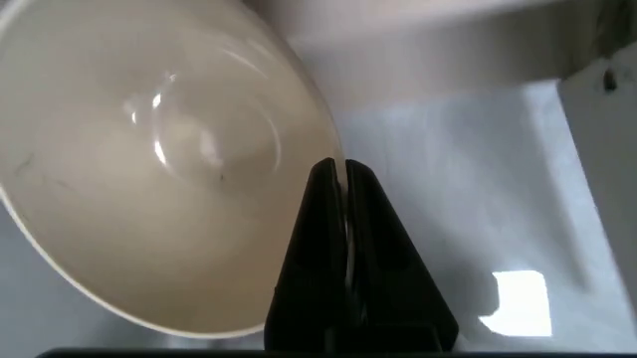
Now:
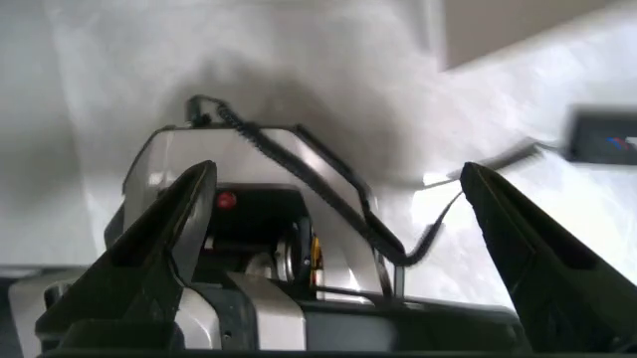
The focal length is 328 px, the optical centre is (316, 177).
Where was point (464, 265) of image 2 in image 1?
out of view
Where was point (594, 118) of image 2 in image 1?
out of view
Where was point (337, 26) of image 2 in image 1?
[472, 170]
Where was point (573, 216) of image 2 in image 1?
out of view
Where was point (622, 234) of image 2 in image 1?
out of view
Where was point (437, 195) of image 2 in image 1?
out of view
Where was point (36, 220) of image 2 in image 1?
out of view
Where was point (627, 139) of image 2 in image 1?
out of view
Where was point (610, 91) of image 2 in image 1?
out of view
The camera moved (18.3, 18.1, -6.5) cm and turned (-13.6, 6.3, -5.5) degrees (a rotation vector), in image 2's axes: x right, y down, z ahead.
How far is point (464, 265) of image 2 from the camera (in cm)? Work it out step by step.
In image 1: out of view, so can't triangulate
Depth ≈ 72.6 cm
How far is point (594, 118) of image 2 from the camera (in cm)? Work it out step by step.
In image 1: out of view, so can't triangulate
Depth ≈ 60.7 cm
